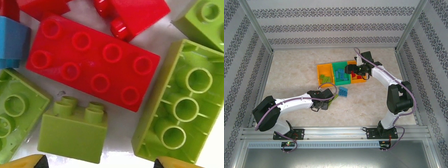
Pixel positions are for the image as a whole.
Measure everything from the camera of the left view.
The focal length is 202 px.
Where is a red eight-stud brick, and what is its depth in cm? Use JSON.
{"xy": [92, 67], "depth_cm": 10.2}
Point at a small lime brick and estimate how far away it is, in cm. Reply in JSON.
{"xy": [72, 131], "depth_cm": 9.9}
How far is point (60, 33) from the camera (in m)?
0.098
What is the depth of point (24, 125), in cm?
12.3
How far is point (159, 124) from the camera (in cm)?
11.1
